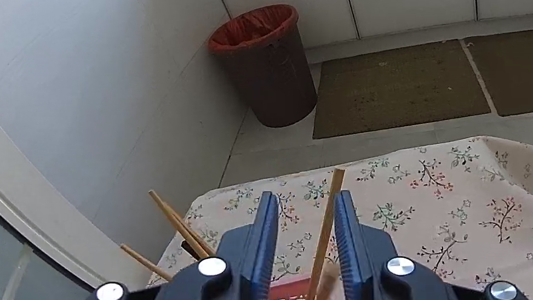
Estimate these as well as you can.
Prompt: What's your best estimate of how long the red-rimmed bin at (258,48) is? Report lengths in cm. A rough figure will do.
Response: 37

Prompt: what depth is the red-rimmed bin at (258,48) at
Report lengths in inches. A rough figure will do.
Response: 33

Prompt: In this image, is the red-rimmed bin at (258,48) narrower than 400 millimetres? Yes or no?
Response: Yes.

